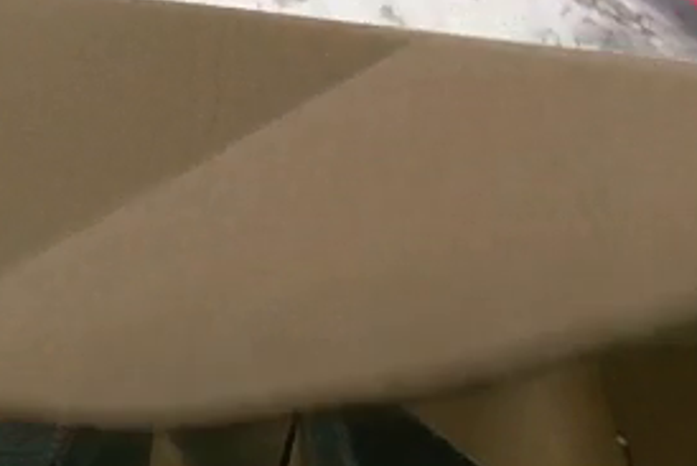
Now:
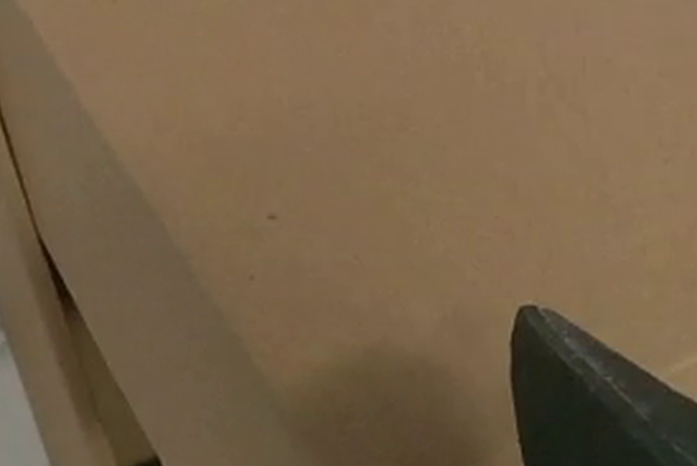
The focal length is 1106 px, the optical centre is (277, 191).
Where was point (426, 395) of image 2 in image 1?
moved
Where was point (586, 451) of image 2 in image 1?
on the gripper
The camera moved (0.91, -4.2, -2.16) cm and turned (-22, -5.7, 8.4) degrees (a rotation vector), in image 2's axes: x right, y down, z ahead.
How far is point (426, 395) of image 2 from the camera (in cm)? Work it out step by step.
Match in image 1: it moved, so can't triangulate
Depth ≈ 16.8 cm
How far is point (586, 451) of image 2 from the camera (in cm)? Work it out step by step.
Match in image 1: it moves with the camera, so can't triangulate
Depth ≈ 11.3 cm
